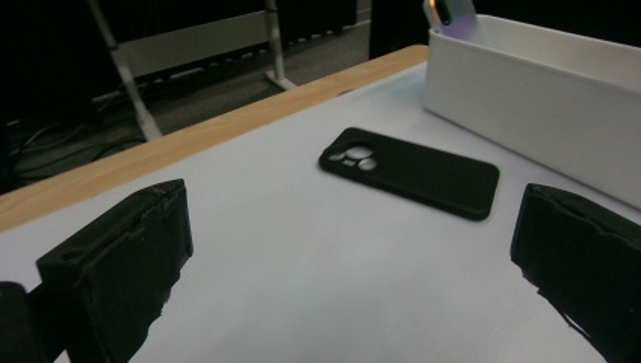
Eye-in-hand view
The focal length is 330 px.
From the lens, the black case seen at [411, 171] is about 0.308m away.
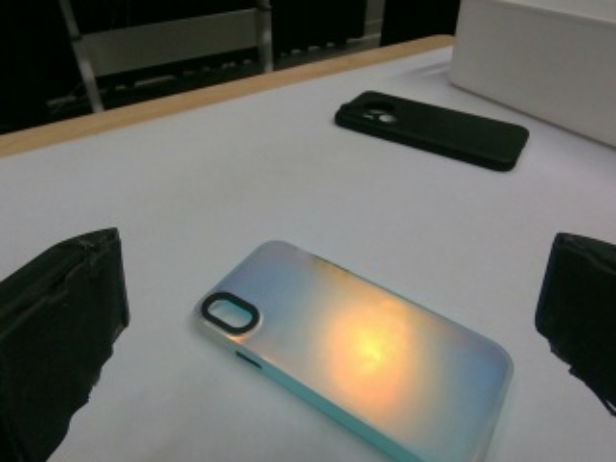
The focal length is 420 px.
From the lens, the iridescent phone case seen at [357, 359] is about 0.193m away.
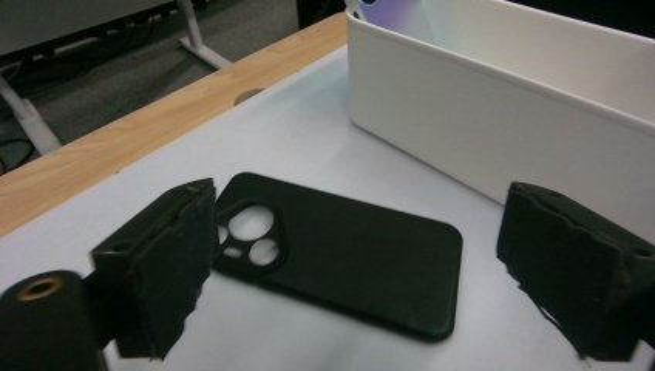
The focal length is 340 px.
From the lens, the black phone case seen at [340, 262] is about 0.197m away.
